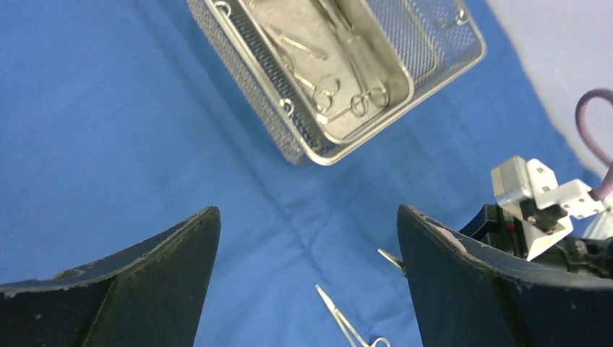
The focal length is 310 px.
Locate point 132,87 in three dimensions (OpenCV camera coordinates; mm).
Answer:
(-178, -86, 308)

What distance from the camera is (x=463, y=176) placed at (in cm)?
47.8

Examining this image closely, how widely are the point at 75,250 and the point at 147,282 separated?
249 mm

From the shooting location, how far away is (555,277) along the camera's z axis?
0.066 metres

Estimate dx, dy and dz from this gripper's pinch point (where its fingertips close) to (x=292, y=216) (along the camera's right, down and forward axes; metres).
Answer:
(-0.020, 0.029, 0.205)

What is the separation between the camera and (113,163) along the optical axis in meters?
0.291

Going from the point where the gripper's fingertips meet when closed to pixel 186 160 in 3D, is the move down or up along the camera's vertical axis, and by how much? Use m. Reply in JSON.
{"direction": "up", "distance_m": 0.032}

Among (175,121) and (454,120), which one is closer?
(175,121)

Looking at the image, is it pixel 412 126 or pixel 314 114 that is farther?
pixel 412 126

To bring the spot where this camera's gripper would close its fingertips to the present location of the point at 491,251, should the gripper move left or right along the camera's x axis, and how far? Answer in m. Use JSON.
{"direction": "right", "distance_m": 0.054}

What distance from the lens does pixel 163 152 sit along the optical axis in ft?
1.018

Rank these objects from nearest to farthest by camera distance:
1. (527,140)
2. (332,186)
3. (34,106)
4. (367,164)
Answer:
(34,106) → (332,186) → (367,164) → (527,140)

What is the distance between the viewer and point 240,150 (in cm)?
34.3

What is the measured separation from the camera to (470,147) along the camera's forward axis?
1.629ft

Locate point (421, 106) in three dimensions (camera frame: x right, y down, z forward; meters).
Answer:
(0.164, -0.101, 0.466)

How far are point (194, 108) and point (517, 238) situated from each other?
33.1 cm

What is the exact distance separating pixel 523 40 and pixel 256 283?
2.179ft

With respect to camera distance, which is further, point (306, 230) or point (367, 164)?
point (367, 164)

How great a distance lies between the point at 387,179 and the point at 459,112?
190 mm

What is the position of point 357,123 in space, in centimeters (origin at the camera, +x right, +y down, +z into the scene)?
(6.0, -6.7, 40.8)

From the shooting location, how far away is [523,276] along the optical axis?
68 millimetres

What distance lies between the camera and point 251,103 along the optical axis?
34.0cm

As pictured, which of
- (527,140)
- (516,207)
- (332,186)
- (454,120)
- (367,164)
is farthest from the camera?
(527,140)

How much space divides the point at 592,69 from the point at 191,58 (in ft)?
2.206

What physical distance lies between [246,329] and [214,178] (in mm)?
156

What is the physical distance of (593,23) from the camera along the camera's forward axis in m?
0.523

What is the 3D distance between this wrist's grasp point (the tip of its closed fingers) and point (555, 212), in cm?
18.3
